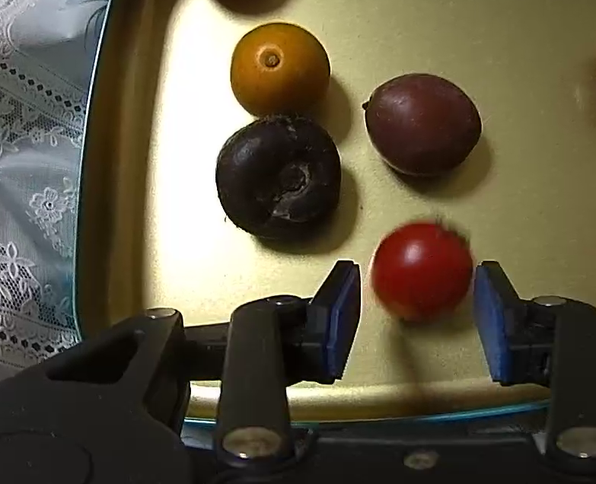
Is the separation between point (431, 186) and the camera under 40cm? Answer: yes
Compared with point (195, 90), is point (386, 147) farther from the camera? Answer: no
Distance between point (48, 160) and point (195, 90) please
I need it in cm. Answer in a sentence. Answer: The direct distance between point (48, 160) and point (195, 90) works out to 7.1cm.
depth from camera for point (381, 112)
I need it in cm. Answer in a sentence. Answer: By my estimate, point (381, 112) is 19.5cm from the camera.
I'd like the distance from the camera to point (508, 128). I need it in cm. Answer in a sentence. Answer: Measured from the camera, point (508, 128) is 21.6cm away.
